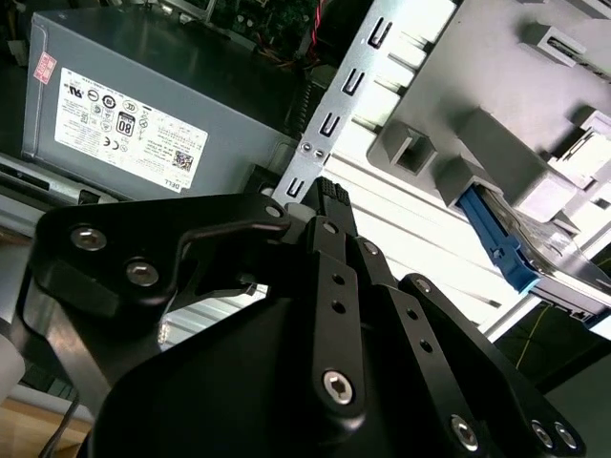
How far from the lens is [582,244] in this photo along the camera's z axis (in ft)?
1.34

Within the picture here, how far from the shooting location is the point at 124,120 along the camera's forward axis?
7.83 inches

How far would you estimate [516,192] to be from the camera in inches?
8.98

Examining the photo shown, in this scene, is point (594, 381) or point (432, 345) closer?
point (432, 345)

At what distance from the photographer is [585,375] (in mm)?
1657

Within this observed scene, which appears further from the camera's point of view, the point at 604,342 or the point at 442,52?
the point at 604,342

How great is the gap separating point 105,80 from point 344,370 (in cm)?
19.0

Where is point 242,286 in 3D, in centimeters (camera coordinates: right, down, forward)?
(-1.8, 1.7, 10.8)

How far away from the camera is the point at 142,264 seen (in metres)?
0.07

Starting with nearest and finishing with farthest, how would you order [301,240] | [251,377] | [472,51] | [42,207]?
[251,377] → [301,240] → [42,207] → [472,51]

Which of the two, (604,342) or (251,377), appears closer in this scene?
(251,377)

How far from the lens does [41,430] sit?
706 millimetres

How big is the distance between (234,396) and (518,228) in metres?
0.28

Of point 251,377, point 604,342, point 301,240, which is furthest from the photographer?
point 604,342

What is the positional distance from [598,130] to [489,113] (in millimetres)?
93

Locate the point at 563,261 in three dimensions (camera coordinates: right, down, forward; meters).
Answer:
(0.186, 0.025, 0.267)

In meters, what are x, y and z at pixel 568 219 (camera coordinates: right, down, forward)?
(0.253, -0.007, 0.358)

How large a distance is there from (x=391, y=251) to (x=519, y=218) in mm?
151

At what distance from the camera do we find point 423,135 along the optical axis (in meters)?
0.34

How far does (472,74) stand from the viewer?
31.9cm

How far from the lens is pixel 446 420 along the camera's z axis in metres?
0.07

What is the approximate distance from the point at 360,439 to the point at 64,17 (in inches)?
8.91

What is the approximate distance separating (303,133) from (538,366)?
1976mm
